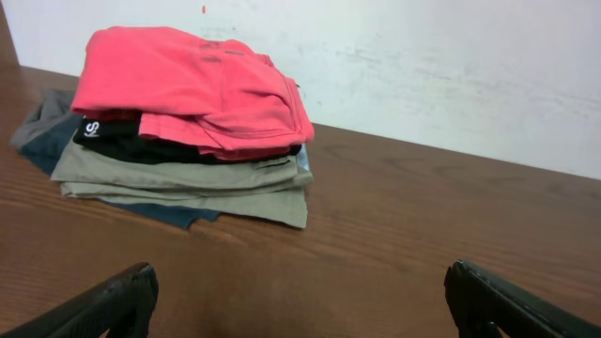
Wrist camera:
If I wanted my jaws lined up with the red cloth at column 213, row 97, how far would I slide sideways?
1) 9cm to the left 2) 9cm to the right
1) 9cm to the left
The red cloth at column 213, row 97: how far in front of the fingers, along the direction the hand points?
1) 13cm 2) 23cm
2) 23cm
